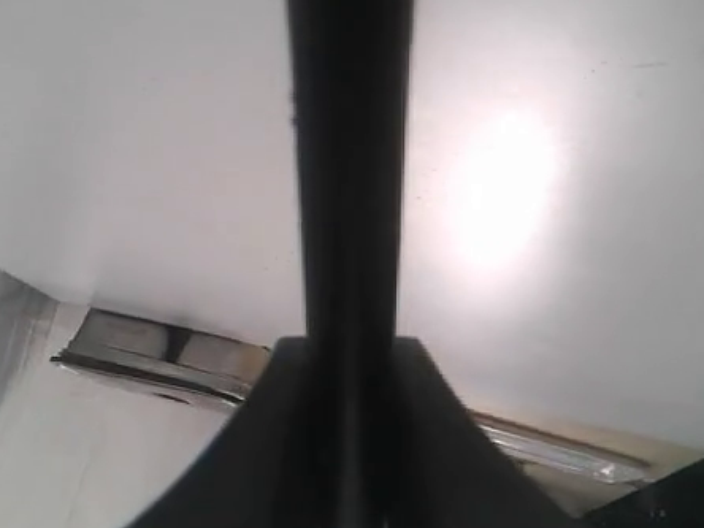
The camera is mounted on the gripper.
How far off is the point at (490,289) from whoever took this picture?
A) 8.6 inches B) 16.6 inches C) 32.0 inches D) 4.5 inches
B
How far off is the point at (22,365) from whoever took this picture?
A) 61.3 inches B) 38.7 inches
B
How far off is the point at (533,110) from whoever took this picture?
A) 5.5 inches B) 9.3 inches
B
